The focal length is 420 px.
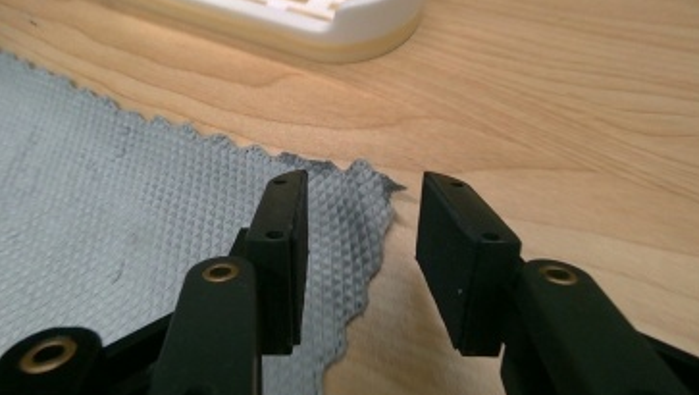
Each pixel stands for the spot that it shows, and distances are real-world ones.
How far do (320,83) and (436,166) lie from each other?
0.057m

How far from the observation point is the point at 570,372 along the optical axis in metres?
0.054

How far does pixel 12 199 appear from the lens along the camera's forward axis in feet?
0.463

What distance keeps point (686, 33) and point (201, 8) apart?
0.194 meters

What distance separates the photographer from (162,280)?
4.84 inches

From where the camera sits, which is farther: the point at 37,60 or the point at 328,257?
the point at 37,60

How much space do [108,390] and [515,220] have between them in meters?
0.111

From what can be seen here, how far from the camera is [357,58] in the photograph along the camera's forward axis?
16.4cm

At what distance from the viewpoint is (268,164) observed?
142mm

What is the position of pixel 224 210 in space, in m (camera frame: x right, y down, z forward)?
(-0.041, 0.004, 0.134)

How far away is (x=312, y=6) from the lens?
6.53 inches

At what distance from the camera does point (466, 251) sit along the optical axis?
7.5 cm

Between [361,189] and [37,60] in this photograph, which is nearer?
[361,189]

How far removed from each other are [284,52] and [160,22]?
0.214ft

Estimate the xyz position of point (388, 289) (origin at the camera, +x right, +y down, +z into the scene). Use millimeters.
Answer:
(11, 26, 119)

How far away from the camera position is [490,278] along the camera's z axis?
7.4 cm

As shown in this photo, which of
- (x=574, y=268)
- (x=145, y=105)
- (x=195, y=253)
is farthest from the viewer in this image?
(x=145, y=105)

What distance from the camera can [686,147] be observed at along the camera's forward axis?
0.452 feet

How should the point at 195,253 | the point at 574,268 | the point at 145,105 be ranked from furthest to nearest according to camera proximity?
the point at 145,105 → the point at 195,253 → the point at 574,268

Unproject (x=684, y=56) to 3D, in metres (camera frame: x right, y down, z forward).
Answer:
(0.123, -0.052, 0.159)

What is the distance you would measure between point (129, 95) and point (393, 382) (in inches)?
5.71

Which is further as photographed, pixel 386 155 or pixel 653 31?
pixel 653 31
